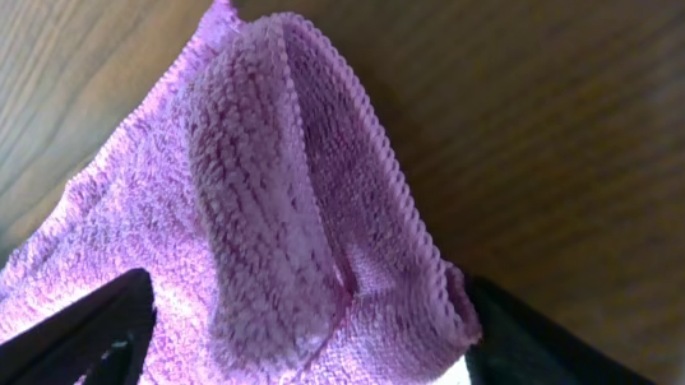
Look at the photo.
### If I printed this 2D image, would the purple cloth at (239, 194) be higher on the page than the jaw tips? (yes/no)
Yes

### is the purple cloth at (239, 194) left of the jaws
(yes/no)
Yes

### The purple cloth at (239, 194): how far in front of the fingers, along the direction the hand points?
7 millimeters

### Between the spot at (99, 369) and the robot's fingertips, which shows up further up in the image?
The robot's fingertips

